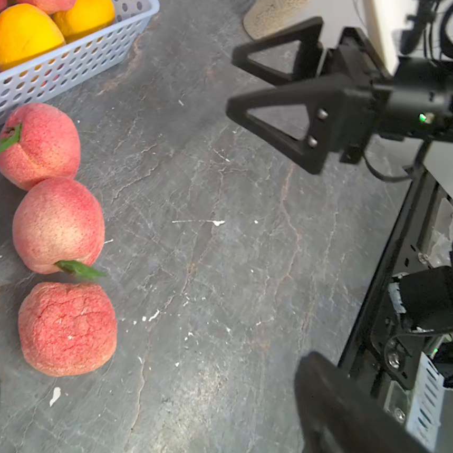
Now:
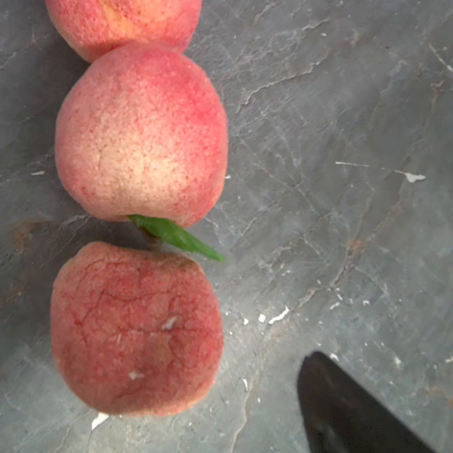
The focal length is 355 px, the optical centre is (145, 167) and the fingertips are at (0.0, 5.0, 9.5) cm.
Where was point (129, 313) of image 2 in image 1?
[63, 308]
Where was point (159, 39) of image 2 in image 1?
[61, 173]
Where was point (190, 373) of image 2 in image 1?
[99, 332]
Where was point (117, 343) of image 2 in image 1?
[60, 323]
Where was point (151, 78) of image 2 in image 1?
[59, 193]
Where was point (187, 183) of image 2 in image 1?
[82, 236]
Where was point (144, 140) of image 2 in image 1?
[60, 220]
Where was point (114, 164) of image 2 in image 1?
[48, 234]
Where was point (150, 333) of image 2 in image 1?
[75, 316]
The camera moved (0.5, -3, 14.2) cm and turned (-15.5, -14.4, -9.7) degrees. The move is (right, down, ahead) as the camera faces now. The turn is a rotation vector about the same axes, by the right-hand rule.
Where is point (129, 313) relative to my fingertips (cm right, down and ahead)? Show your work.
Same point in image 1: (63, 308)
Lens distortion: small
Corrected for the turn = (63, 308) rotated by (15.5, 14.4, 9.7) degrees = (143, 196)
Disparity in y = 196 - 313 = -117 px
Pixels from centre = 196 - 167 = 29 px
Depth = (focal length * move down - pixels from centre * move ahead) / disparity = (355 * (-3) - 29 * 14.2) / (-117) = (-1065 - 411.8) / (-117) = -1476.8 / (-117) = 12.6 cm
Right of the camera ~ -0.6 cm
Down from the camera ~ 4.9 cm
Offset = (right, down, depth) - fingertips = (-0.6, 4.9, 12.6) - (0.0, 5.0, 9.5) = (-0.6, -0.1, 3.1) cm
Between the fingers? no
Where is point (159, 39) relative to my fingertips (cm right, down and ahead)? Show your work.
Same point in image 1: (61, 173)
Lens distortion: small, but non-square pixels can throw off triangulation
Depth by eye ~ 14.5 cm
Right of the camera ~ 0.6 cm
Down from the camera ~ -4.9 cm
Offset = (right, down, depth) - fingertips = (0.6, -4.9, 14.5) - (0.0, 5.0, 9.5) = (0.6, -9.9, 5.0) cm
Between the fingers? no
